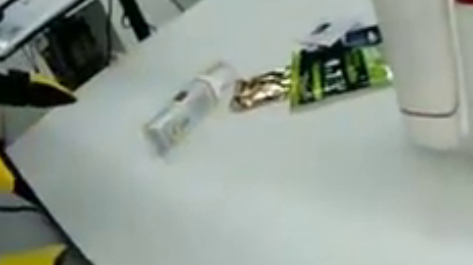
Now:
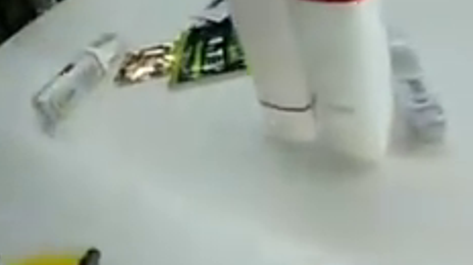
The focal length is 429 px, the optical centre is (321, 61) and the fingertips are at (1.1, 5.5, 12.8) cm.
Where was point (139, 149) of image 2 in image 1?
[272, 169]
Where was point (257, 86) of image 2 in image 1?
[399, 96]
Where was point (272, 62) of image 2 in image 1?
[422, 68]
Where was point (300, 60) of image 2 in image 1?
[452, 63]
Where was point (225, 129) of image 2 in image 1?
[358, 143]
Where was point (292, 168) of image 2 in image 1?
[433, 172]
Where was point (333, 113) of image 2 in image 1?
out of view
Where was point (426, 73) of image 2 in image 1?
out of view
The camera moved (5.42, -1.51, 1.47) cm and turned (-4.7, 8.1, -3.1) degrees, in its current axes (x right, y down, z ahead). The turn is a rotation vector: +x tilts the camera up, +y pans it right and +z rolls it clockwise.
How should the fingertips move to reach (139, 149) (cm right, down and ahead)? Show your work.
Match in image 1: (272, 169)
Lens distortion: too large to triangulate
Depth ≈ 31.1 cm
Right of the camera ≈ -14.3 cm
Down from the camera ≈ 7.0 cm
From the fingertips = (right, down, depth) - fingertips = (-14.3, 7.0, 31.1) - (1.1, 5.5, 12.8) = (-15.4, 1.5, 18.3) cm
If I closed now, would that point be between the fingertips? no
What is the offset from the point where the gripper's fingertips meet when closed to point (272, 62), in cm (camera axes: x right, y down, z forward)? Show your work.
Match in image 1: (422, 68)
Lens distortion: small
Without the rotation = (422, 68) rotated by (4.7, -8.1, 3.1) degrees = (360, 37)
Disparity in x = 360 - 272 = 88 px
Pixels from centre = 360 - 321 = 39 px
Depth = (focal length × move right - pixels from centre × move ahead) / disparity = (429 × 5.42 - 39 × 1.47) / 88 = (2325.18 - 57.33) / 88 = 2267.85 / 88 = 25.8 cm
Right of the camera = (x - centre x) × depth / focal length = (272 - 321) × 25.8 / 429 = -2.9 cm
Down from the camera = (y - centre y) × depth / focal length = (62 - 61) × 25.8 / 429 = 0.1 cm
From the fingertips = (right, down, depth) - fingertips = (-2.9, 0.1, 25.8) - (1.1, 5.5, 12.8) = (-4.0, -5.4, 13.0) cm
If I closed now, would that point be between the fingertips? no
